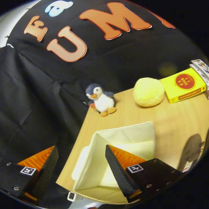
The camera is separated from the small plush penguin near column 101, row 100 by 55.1 centimeters.
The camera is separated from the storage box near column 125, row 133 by 28.9 centimeters.
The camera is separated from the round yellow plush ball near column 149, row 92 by 40.1 centimeters.
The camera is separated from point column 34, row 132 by 57.6 centimeters.
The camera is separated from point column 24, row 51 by 56.6 centimeters.
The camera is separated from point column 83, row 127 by 62.0 centimeters.
